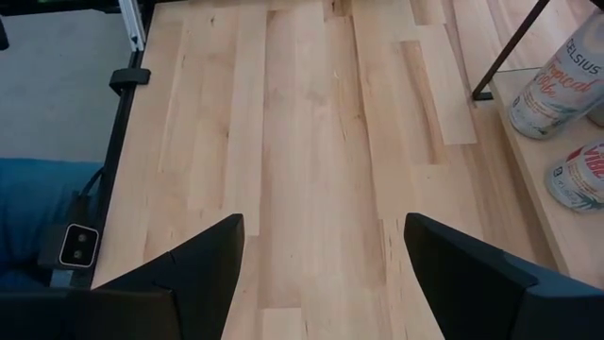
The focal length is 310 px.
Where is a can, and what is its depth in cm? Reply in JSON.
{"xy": [562, 93], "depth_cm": 28.5}
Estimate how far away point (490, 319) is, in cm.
6.6
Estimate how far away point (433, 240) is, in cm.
8.8
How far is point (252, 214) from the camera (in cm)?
36.8
